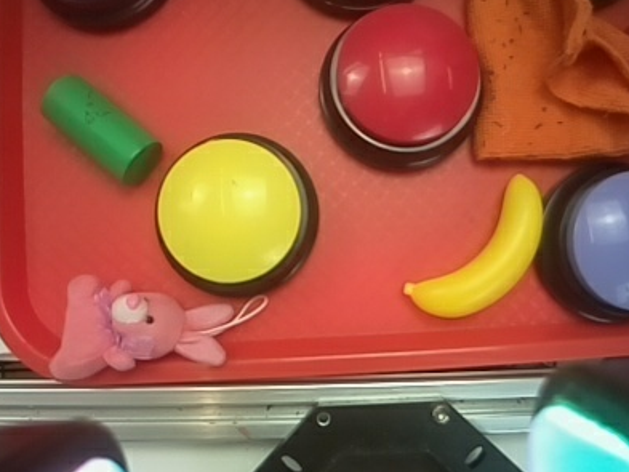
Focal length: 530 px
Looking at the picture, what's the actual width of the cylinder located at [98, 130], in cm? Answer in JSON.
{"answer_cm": 3.0}
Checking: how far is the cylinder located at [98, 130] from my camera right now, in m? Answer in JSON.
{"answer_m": 0.259}
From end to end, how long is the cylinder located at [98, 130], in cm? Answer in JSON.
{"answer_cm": 6.5}
